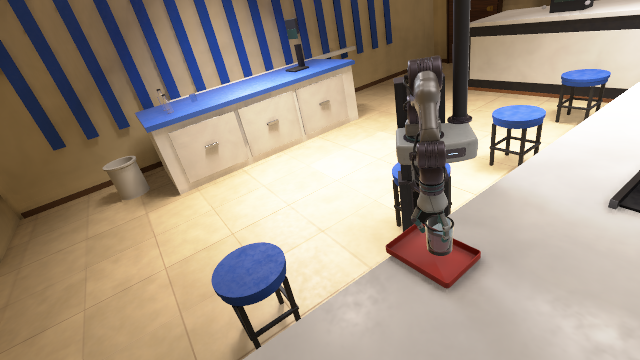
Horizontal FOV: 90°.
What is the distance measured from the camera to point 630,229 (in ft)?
2.917

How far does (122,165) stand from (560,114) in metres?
5.225

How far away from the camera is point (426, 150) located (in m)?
0.751

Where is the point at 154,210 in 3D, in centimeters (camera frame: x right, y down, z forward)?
(-187.2, 34.5, 361.5)

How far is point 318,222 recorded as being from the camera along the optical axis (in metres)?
2.810

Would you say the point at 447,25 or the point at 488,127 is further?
the point at 447,25

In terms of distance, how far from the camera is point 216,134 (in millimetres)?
3830

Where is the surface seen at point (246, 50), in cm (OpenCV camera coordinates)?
(-115.3, -203.1, 501.3)

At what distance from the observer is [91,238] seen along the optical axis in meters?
3.336

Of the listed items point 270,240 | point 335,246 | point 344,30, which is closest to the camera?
point 335,246

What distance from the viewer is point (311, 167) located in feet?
12.472

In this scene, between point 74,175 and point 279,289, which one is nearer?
point 279,289

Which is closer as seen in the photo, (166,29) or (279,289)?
(279,289)

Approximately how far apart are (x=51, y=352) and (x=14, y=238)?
7.821ft

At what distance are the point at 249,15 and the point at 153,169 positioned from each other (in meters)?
2.747

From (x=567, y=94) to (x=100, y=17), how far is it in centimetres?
593.3

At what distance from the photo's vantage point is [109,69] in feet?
13.577

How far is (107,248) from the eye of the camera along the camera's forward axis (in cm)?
310.6

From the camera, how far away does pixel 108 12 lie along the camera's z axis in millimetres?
3914

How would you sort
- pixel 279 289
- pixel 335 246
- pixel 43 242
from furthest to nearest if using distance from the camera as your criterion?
pixel 43 242 → pixel 335 246 → pixel 279 289

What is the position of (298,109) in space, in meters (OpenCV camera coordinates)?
(-0.294, -0.963, 4.366)

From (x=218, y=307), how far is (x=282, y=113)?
2.698 meters

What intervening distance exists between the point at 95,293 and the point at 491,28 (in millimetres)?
5553
